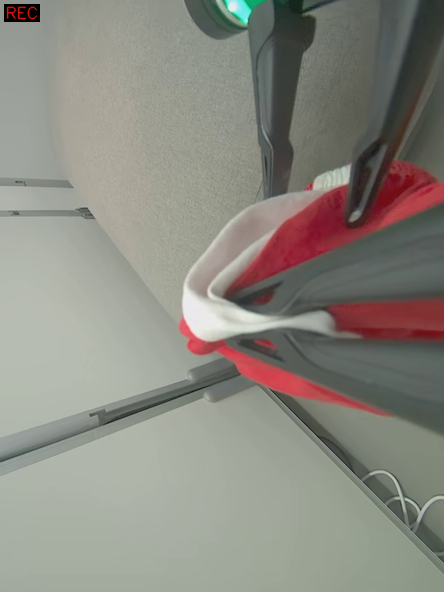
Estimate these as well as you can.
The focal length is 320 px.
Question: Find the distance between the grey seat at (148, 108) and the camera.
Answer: Approximately 520 mm.

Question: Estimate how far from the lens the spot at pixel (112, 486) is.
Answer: 552 mm or so.

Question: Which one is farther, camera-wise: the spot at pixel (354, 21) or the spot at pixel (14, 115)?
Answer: The spot at pixel (14, 115) is further away.

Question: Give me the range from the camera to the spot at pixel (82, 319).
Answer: Depth: 901 mm.

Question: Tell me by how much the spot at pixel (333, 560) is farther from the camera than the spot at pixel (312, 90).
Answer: 173 mm behind.

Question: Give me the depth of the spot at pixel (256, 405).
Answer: 797 mm from the camera.

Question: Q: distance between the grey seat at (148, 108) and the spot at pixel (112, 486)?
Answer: Around 648 mm, point to point.

